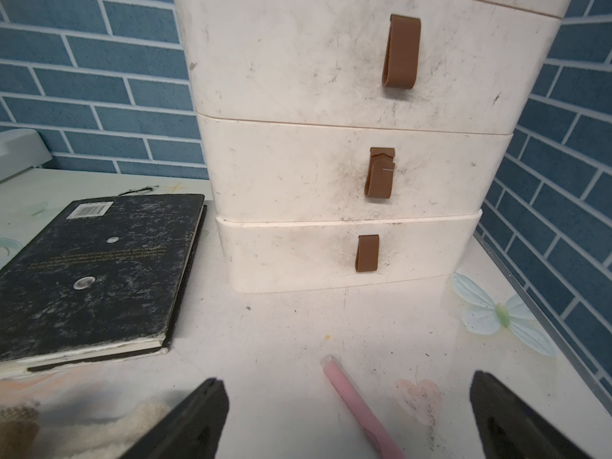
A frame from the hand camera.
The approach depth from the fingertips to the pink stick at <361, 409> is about 5.3 cm.
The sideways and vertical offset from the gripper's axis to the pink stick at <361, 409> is 1.3 cm to the right and 9.9 cm down.
